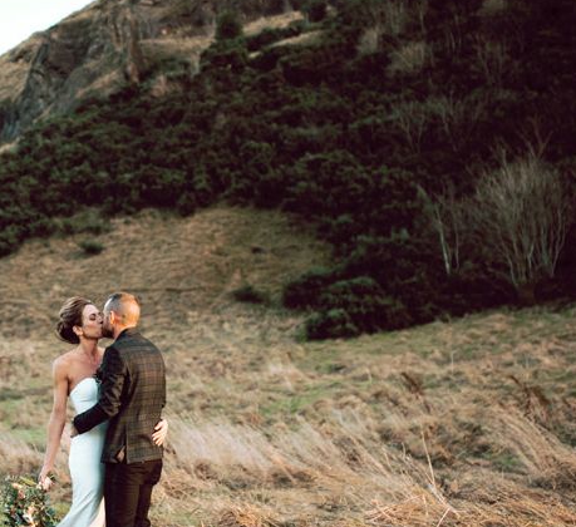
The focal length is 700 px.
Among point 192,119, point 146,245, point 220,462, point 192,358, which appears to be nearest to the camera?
point 220,462

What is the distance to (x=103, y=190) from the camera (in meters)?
36.9

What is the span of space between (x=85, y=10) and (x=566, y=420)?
7143 cm

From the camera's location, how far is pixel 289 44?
4563 centimetres

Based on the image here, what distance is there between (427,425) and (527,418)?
1.50 m

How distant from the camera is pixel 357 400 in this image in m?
13.7

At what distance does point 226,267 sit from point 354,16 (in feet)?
77.2

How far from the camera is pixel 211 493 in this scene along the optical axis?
881cm

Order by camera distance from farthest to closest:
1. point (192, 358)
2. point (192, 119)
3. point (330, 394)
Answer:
point (192, 119) > point (192, 358) > point (330, 394)

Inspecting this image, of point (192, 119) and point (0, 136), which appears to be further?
point (0, 136)

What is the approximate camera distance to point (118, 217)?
3553 cm

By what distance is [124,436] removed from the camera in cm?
447

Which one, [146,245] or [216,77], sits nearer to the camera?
[146,245]

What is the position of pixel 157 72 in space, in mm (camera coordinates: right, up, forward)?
(-8975, 13077, 48439)

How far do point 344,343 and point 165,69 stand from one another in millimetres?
31779

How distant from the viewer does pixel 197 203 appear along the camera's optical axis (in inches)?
1394

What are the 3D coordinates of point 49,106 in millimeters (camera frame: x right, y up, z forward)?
(-19332, 12737, 56612)

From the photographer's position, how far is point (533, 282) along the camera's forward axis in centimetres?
2420

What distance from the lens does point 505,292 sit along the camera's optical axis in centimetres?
2480

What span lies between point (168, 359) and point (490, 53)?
80.4ft

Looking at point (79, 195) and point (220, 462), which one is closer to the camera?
point (220, 462)

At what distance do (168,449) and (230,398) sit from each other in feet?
15.6

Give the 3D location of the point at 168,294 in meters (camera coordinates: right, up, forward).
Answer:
(-5.07, -1.31, 29.54)
